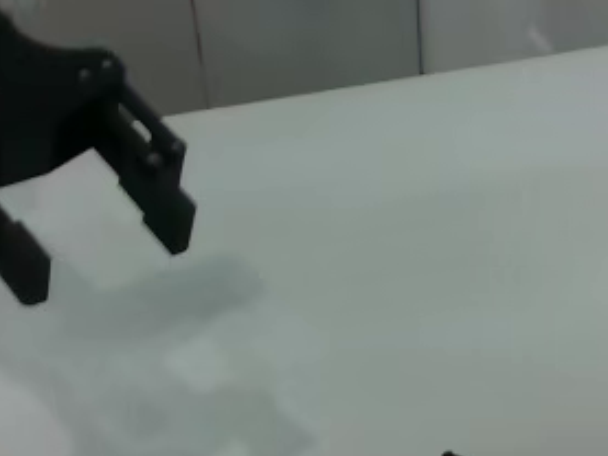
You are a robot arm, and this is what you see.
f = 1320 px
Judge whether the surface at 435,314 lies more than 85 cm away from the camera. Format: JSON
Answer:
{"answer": false}
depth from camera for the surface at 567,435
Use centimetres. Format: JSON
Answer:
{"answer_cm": 49}
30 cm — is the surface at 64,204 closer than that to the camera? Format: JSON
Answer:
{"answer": false}
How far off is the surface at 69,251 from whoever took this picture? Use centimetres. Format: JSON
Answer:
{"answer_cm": 64}
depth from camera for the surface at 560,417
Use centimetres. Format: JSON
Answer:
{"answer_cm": 50}
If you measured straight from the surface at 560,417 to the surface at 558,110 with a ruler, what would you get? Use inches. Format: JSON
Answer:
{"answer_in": 11}
